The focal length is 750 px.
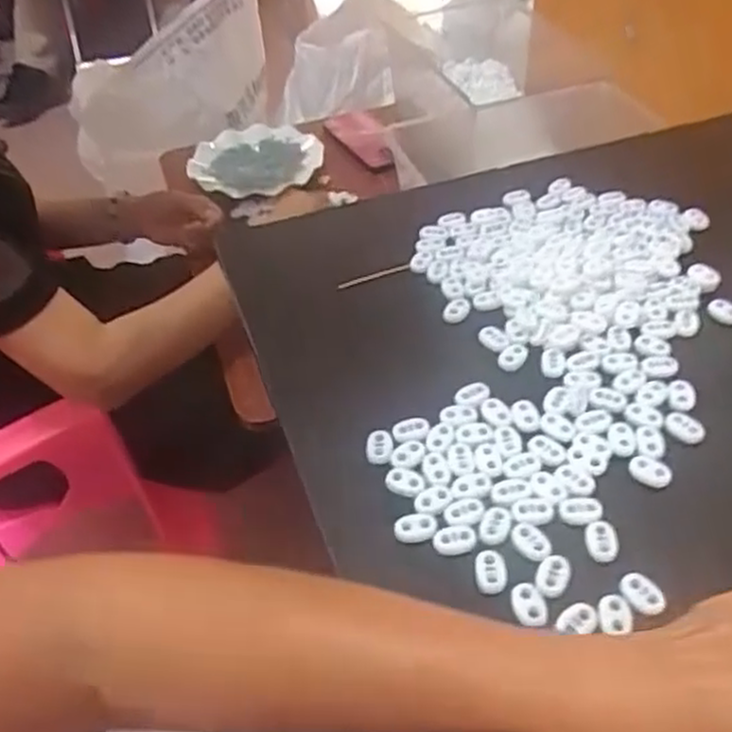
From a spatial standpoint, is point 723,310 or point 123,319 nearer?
point 723,310

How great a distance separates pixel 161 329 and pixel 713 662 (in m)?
0.591

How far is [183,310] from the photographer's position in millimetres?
734

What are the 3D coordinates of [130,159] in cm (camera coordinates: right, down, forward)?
(-43.9, -38.6, 140.8)

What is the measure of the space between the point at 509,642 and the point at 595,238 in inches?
14.26

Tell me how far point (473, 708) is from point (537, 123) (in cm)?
78.7

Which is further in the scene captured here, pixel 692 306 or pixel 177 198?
pixel 177 198

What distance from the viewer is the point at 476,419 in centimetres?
44.8

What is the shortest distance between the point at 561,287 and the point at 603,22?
37.32 inches

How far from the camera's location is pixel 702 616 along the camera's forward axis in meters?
0.277

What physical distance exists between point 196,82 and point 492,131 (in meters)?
0.737

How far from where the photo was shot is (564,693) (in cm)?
25.9

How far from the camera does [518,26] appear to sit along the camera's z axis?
127.3 centimetres

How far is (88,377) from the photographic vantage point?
2.398 feet

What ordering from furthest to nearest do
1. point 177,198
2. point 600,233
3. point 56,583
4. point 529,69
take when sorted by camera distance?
point 529,69, point 177,198, point 600,233, point 56,583

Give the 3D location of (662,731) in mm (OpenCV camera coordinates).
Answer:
(97, 120, 247)

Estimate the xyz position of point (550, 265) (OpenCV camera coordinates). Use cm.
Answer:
(13.0, -7.1, 52.9)

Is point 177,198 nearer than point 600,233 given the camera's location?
No

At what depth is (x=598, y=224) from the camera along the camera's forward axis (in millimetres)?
576

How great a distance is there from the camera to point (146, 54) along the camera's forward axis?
1.428 m

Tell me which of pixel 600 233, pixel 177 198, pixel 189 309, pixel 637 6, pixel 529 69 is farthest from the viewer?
pixel 529 69

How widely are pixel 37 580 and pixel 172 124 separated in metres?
1.267

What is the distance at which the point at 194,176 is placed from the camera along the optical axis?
1.088m
